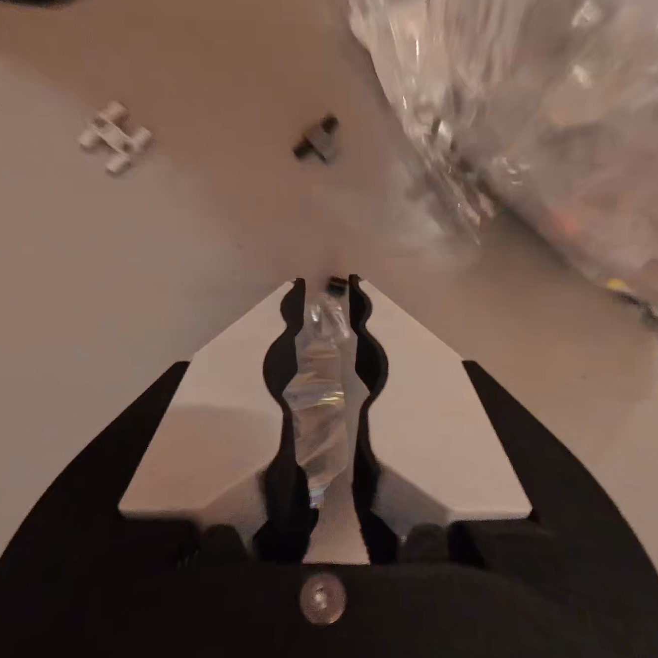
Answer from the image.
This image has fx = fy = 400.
Check whether the distance from the camera to the surface at (x=235, y=42) exceeds 10 cm.
Answer:
Yes.
The surface at (x=166, y=513) or the surface at (x=450, y=236): which one is nearer the camera?
Answer:
The surface at (x=166, y=513).
Is the surface at (x=402, y=562) more distant from the camera than 10 cm?
Answer:
No.
